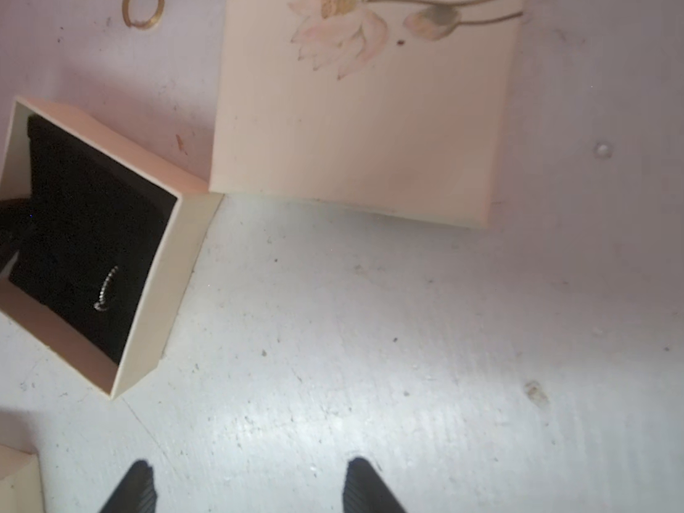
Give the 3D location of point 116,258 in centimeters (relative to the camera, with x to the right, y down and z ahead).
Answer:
(-9.6, 0.1, 16.0)

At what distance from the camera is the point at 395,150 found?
0.441 feet

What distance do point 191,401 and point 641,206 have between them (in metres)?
0.178

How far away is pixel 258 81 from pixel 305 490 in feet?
0.506

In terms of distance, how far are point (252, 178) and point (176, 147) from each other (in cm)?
5.2

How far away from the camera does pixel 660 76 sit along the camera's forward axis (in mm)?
138

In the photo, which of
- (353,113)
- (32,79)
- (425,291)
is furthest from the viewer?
(32,79)

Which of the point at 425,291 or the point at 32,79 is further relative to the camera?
the point at 32,79

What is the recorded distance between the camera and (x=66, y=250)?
0.163m

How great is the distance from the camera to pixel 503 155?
147mm

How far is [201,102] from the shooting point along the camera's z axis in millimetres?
166

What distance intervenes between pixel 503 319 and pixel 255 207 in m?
0.096

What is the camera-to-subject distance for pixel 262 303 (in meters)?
0.171

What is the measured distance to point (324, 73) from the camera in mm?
135

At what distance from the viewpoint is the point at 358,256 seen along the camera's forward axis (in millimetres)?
161

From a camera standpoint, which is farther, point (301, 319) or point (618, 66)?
point (301, 319)

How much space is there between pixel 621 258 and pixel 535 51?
0.064 metres

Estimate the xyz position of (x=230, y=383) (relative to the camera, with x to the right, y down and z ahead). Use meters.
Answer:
(-0.050, 0.053, 0.179)

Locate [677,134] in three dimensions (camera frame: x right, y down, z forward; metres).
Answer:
(0.090, -0.032, 0.139)

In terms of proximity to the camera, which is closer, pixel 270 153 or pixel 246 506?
pixel 270 153

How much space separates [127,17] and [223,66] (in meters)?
0.070

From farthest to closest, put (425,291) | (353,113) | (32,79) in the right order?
(32,79) → (425,291) → (353,113)

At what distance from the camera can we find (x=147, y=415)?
0.192 meters
